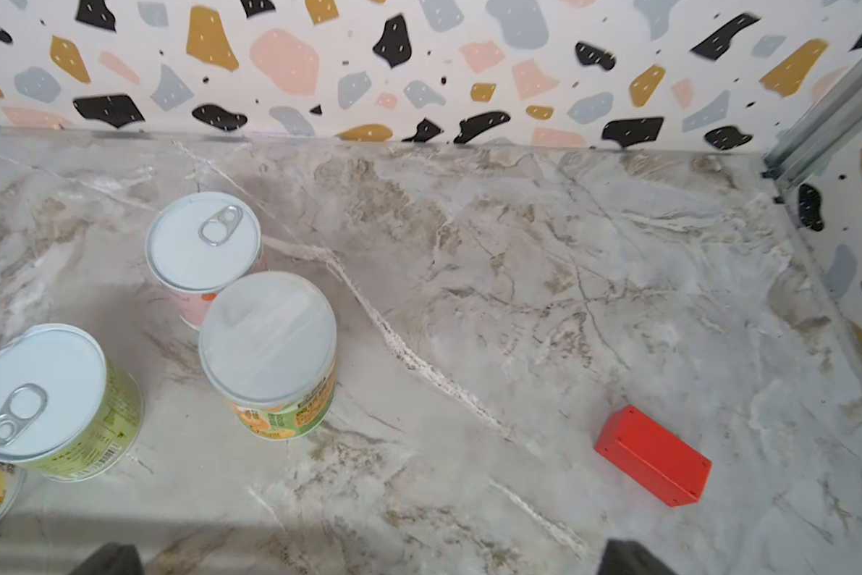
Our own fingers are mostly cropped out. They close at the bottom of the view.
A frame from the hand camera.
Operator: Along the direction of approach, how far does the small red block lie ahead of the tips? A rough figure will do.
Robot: 17 centimetres
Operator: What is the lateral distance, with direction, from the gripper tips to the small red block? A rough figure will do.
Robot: 18 centimetres to the right
